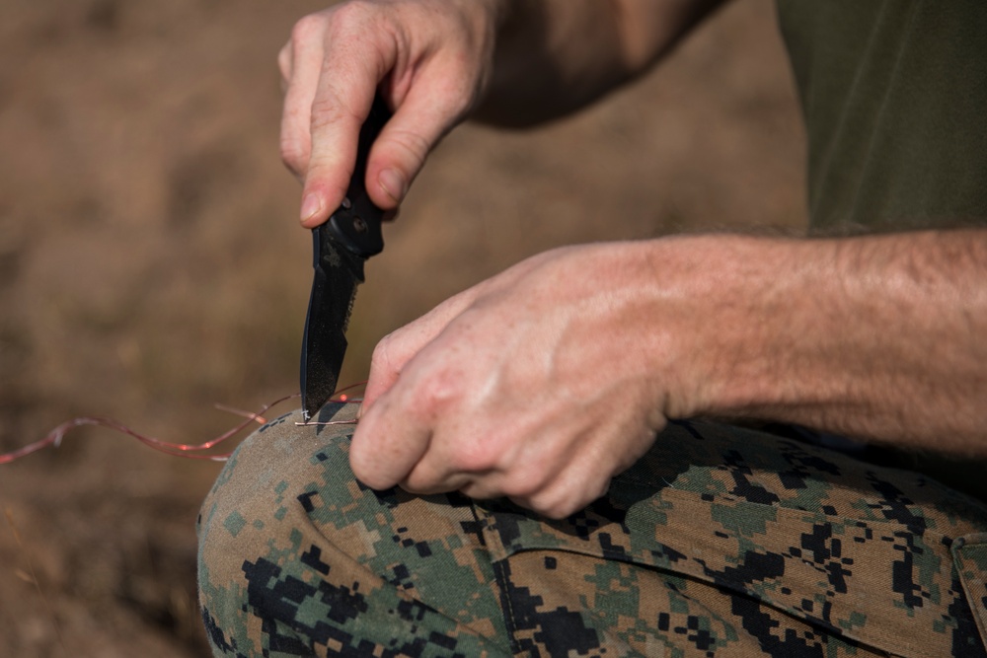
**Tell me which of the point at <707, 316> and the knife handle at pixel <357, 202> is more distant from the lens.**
knife handle at pixel <357, 202>

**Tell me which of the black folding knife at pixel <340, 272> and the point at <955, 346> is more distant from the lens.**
black folding knife at pixel <340, 272>

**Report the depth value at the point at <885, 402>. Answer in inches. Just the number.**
18.1

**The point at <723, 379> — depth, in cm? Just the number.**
46.5

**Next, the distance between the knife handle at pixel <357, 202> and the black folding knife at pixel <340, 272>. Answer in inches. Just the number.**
1.3

